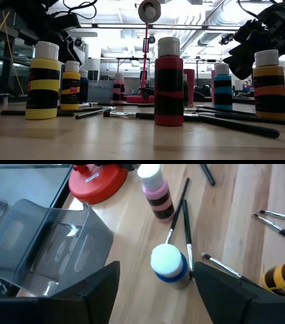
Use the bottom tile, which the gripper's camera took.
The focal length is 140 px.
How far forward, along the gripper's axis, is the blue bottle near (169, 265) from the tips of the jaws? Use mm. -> 13 millimetres
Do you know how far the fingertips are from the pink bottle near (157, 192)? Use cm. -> 12 centimetres
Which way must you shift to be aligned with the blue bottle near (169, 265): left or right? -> right
